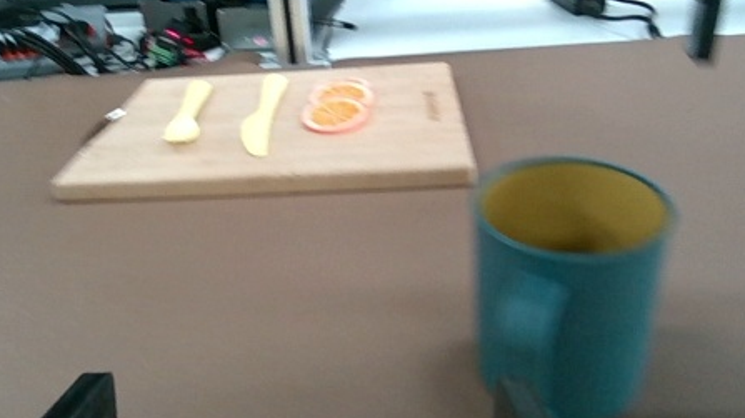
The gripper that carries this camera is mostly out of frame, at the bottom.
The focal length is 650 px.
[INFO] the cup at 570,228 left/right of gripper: right
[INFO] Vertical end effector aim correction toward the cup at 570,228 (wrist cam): up
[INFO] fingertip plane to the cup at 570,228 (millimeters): 146
